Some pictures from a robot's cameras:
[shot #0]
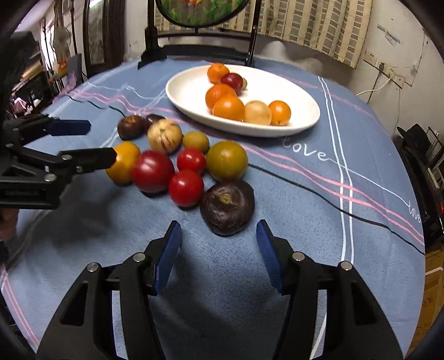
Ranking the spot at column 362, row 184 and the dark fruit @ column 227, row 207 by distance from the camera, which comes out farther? The spot at column 362, row 184
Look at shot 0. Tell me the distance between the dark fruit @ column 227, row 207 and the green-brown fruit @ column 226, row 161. Roughly 0.039 meters
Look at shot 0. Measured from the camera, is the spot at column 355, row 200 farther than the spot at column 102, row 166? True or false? True
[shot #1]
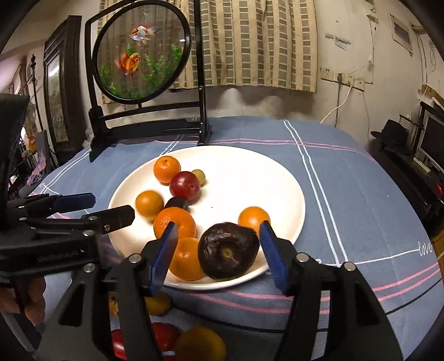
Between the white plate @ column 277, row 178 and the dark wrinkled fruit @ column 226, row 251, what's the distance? Roughly 0.157 meters
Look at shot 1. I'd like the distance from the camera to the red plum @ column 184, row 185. Roughly 0.216 meters
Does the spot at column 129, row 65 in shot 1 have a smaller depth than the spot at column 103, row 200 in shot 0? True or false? False
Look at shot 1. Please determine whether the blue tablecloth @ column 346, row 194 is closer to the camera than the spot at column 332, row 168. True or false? True
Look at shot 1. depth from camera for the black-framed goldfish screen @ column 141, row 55 Roughly 0.303 meters
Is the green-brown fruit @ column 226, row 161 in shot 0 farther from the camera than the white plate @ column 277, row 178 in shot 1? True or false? False
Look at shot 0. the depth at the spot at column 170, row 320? Roughly 0.087 meters
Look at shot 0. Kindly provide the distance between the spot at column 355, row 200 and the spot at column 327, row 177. Roughly 0.046 meters
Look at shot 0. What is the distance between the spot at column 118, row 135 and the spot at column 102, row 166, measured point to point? Roughly 0.104 meters
